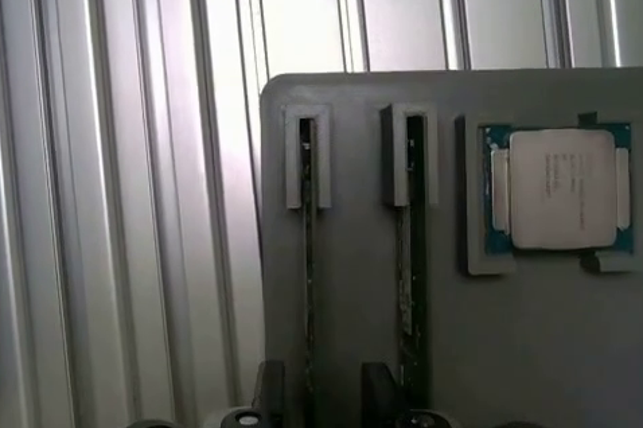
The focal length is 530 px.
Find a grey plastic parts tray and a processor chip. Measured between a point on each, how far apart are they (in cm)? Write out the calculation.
Grey plastic parts tray: at (572, 346), depth ≈ 19.8 cm
Processor chip: at (562, 189), depth ≈ 18.5 cm
Difference in the image plane ≈ 6.1 cm
Depth difference = 19.8 − 18.5 = 1.3 cm
Total distance = √(difference in the image plane² + depth difference²) = √(6.1² + 1.3²) = 6.2 cm
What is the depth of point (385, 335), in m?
0.20
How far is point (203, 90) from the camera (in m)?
0.21
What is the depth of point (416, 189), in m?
0.18
